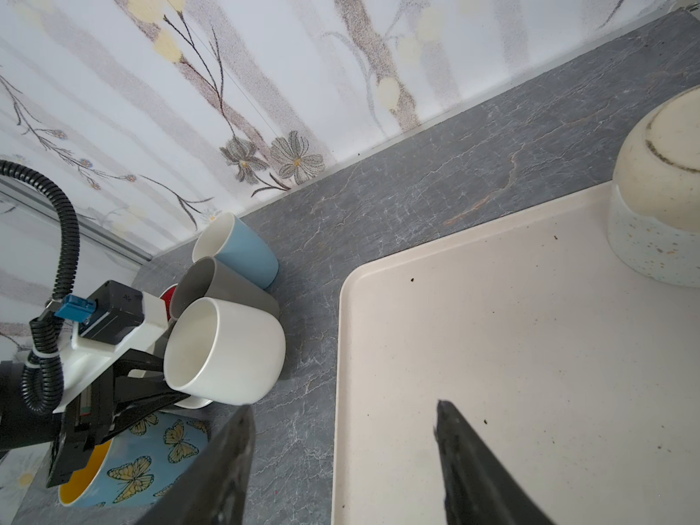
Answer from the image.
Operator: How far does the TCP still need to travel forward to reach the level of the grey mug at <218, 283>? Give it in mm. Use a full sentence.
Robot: Looking down the gripper's axis, the fingertips are behind the grey mug at <218, 283> by 237 mm.
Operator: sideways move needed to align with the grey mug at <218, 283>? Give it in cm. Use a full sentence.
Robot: Taken left-right from the claw, the grey mug at <218, 283> is located 14.4 cm to the left.
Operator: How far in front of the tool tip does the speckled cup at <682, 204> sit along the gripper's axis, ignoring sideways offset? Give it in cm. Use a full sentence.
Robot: The gripper's remaining advance to be level with the speckled cup at <682, 204> is 9.1 cm.
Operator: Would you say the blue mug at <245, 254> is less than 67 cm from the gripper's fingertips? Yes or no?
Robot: yes
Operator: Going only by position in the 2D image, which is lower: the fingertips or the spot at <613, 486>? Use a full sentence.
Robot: In the 2D image, the spot at <613, 486> appears lower than the fingertips.
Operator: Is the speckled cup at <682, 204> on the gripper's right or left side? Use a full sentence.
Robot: With respect to the fingers, the speckled cup at <682, 204> is located on the right.
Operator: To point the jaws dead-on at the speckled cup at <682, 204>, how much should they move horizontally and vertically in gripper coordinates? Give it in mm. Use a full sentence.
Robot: Move the gripper 186 mm to the right and 36 mm up.
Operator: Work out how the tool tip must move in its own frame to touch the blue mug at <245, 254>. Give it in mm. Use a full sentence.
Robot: Shift 133 mm to the left, 102 mm down and 309 mm forward.
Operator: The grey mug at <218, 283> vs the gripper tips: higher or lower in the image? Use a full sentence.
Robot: In the image, the grey mug at <218, 283> appears higher than the gripper tips.
